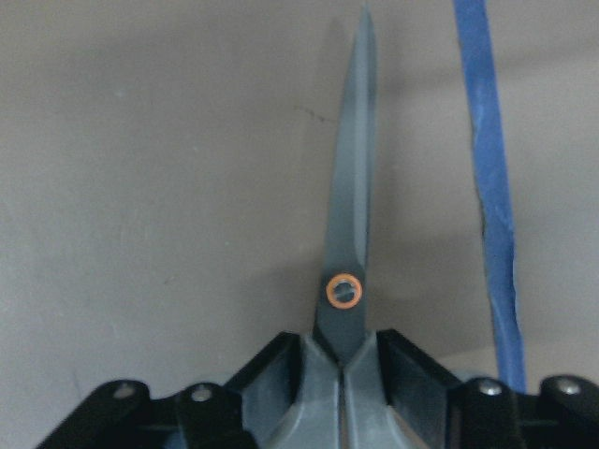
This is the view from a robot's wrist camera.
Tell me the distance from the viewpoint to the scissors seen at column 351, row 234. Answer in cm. The depth is 14.6 cm.
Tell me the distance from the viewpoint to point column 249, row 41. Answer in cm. The depth is 14.1 cm.
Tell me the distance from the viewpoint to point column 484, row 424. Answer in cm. The depth is 8.2 cm.
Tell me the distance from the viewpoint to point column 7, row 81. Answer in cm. The depth is 14.1 cm.
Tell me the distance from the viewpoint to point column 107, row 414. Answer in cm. The depth is 8.8 cm.
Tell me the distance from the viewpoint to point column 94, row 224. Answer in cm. The depth is 14.9 cm.
